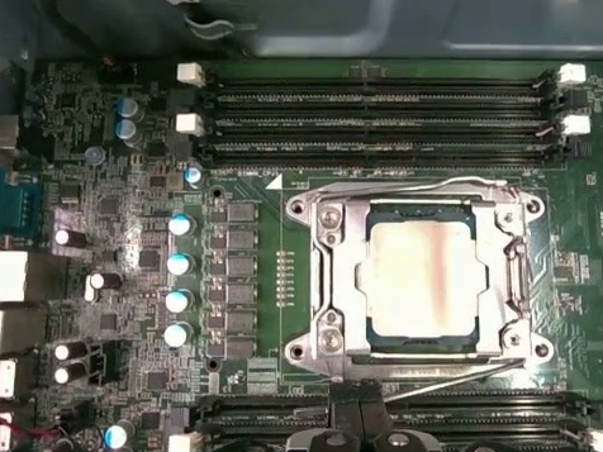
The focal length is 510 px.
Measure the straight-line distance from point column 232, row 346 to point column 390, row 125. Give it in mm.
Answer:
About 104 mm, straight-line.
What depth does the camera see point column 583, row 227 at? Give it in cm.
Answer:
The depth is 19.5 cm.
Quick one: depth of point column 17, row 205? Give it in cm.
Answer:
It's about 19.6 cm away.
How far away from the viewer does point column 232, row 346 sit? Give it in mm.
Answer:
Maybe 187 mm.
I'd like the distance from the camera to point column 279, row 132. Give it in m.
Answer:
Looks like 0.200 m.
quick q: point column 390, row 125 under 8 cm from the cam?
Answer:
No
